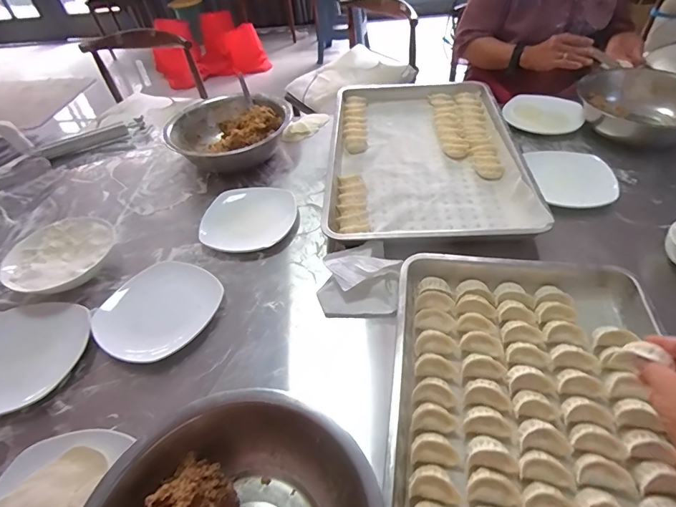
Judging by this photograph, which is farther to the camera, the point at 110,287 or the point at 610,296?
the point at 110,287

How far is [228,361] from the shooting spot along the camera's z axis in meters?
0.58

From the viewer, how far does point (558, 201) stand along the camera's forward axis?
706 millimetres

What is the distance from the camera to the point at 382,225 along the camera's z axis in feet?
2.37

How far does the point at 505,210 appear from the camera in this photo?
714 millimetres

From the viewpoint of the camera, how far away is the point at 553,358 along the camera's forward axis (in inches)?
19.96

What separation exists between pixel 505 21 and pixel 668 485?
42.32 inches

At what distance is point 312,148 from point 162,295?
0.48 m

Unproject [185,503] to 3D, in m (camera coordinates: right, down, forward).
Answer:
(-0.151, 0.248, 0.403)

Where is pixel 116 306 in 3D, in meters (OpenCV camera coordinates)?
(-0.349, 0.084, 0.644)

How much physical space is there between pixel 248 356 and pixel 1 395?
32.6 cm

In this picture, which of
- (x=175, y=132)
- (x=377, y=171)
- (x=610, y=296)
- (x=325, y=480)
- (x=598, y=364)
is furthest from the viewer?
(x=175, y=132)

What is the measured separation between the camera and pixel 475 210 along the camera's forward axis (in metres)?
0.73

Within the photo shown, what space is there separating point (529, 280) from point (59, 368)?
0.68 meters

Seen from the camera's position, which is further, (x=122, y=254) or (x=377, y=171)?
(x=377, y=171)

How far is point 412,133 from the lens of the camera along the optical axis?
95.3cm

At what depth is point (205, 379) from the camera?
1.842 feet

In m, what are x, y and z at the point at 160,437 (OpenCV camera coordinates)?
(-0.187, 0.196, 0.431)

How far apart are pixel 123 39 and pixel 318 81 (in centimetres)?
70.3

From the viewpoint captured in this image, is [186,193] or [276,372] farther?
[186,193]

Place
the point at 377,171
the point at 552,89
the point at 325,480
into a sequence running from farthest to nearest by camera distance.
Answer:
the point at 552,89 > the point at 377,171 > the point at 325,480

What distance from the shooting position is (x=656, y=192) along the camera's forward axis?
2.370 ft

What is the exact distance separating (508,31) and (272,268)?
3.010 feet
